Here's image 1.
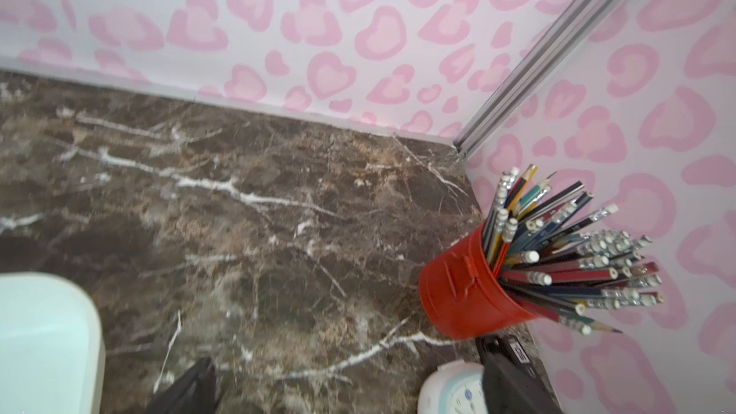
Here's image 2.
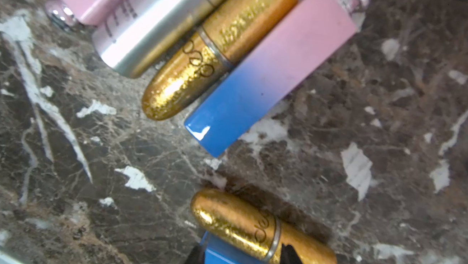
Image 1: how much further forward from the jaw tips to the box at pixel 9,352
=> Around 0.070 m.
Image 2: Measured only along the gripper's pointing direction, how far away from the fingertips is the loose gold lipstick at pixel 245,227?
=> Around 0.011 m.
